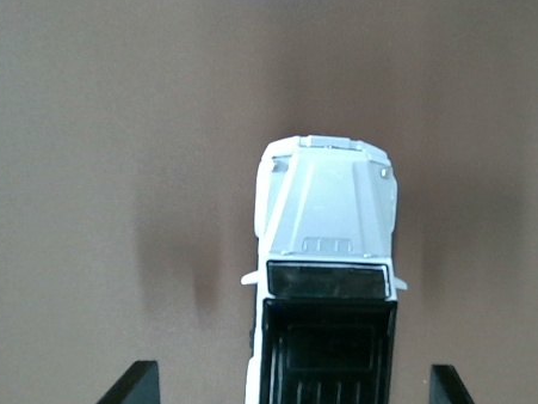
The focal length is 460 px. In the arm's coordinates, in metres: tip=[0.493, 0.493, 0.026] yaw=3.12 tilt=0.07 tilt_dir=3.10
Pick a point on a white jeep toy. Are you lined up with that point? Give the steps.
White jeep toy: pixel (323, 335)
Spot straight below the gripper: (298, 373)
Gap right in the image ≈ 0.009 m
Gap up in the image ≈ 0.022 m
Image right, in the arm's axes = (cos(yaw), sin(yaw)) = (cos(3.12), sin(3.12)) = (-1.000, 0.022)
Image up, in the arm's axes = (-sin(yaw), cos(yaw)) = (-0.022, -1.000)
Move = gap right × image right + gap up × image up = 0.009 × (-1.000, 0.022) + 0.022 × (-0.022, -1.000) = (-0.009, -0.022) m
New position = tip + move = (0.493, 0.493) + (-0.009, -0.022) = (0.484, 0.471) m
Distance to move = √((-0.009)² + (-0.022)²) = 0.024 m
Lined up (within 0.02 m)? 0.024 ≥ 0.02, so no
